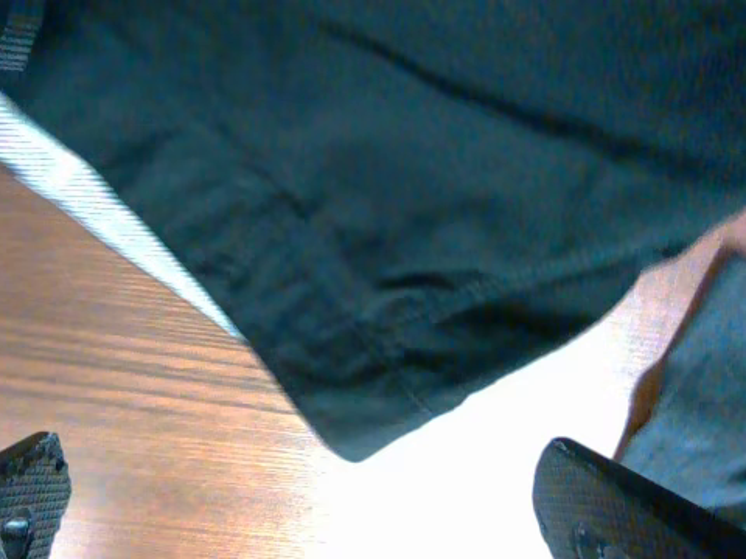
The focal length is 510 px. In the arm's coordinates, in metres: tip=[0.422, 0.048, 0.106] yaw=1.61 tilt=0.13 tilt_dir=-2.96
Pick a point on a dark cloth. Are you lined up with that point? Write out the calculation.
Dark cloth: pixel (714, 449)
Where the gripper would land: (306, 280)
Error right in the picture ≈ 0.176 m
Error up in the picture ≈ -0.072 m
Picture right, in the arm's axes = (cos(yaw), sin(yaw)) = (cos(1.61), sin(1.61)) = (-0.039, 0.999)
Picture up, in the arm's axes = (-sin(yaw), cos(yaw)) = (-0.999, -0.039)
Move = error right · picture right + error up · picture up = 0.176 · (-0.039, 0.999) + (-0.072) · (-0.999, -0.039) = (0.065, 0.179) m
New position = tip + move = (0.422, 0.048) + (0.065, 0.179) = (0.487, 0.227) m
Length of the move = √(0.065² + 0.179²) = 0.190 m
Lined up (within 0.02 m)? 0.190 ≥ 0.02, so no
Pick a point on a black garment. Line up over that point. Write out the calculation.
Black garment: pixel (417, 170)
Where the gripper would land: (306, 280)
Error right in the picture ≈ 0.042 m
Error up in the picture ≈ 0.043 m
Picture right, in the arm's axes = (cos(yaw), sin(yaw)) = (cos(1.61), sin(1.61)) = (-0.039, 0.999)
Picture up, in the arm's axes = (-sin(yaw), cos(yaw)) = (-0.999, -0.039)
Move = error right · picture right + error up · picture up = 0.042 · (-0.039, 0.999) + 0.043 · (-0.999, -0.039) = (-0.045, 0.040) m
New position = tip + move = (0.422, 0.048) + (-0.045, 0.040) = (0.377, 0.088) m
Length of the move = √((-0.045)² + 0.040²) = 0.060 m
Lined up to begin with (within 0.02 m)? 0.060 ≥ 0.02, so no
